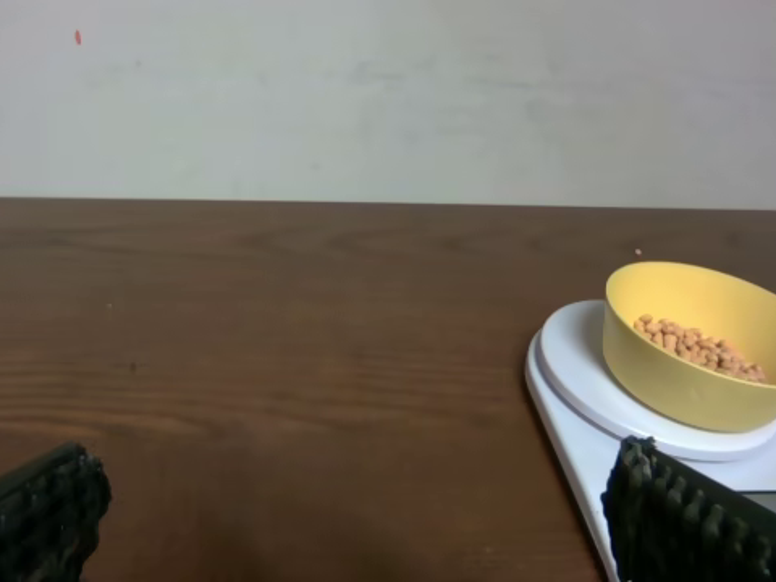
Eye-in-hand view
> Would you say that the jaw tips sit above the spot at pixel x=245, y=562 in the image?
yes
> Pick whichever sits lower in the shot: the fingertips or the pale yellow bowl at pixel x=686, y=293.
the fingertips
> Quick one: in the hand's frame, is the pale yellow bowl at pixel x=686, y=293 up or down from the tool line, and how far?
down 8.2 centimeters
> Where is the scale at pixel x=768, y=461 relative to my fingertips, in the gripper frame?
right 22.4 centimeters, down 13.7 centimeters and forward 14.5 centimeters
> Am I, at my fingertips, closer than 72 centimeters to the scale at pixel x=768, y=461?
yes
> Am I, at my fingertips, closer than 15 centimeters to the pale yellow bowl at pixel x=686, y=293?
no
